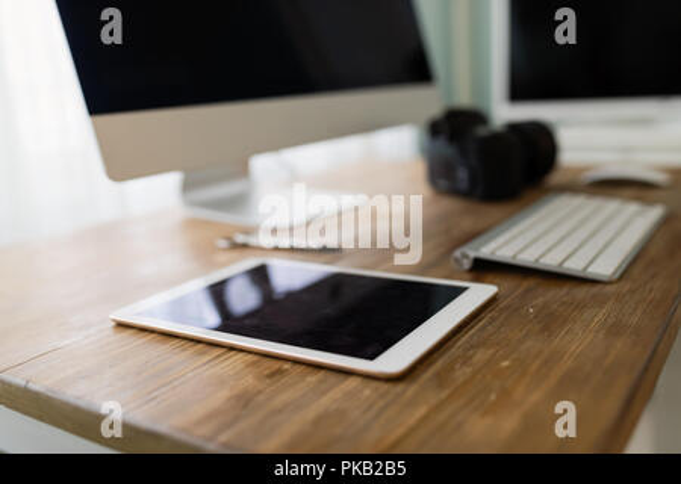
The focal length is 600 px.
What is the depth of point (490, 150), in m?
0.985
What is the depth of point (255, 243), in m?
0.759
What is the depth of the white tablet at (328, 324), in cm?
51.1
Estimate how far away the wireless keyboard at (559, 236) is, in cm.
68.5
